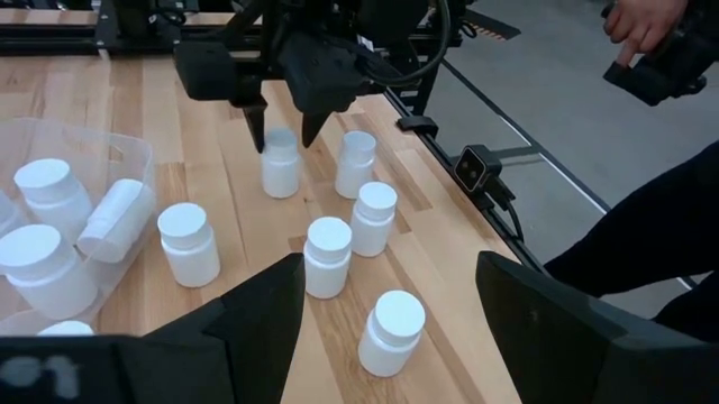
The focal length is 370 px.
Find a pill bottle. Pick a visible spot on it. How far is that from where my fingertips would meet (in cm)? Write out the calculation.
Where the fingertips would meet: at (395, 269), depth ~ 11.0 cm
Pill bottle: at (396, 321), depth ~ 24.8 cm
Forward = object depth - fingertip depth = 24.8 - 11.0 = 13.8 cm
Right of the fingertips ~ 1.3 cm
Down from the fingertips ~ 6.0 cm
Total distance = sqrt(forward**2 + right**2 + down**2) = sqrt(13.8**2 + 1.3**2 + 6.0**2) = 15.1 cm
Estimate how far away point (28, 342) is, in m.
0.035
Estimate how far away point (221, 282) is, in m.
0.327
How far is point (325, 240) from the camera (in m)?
0.289
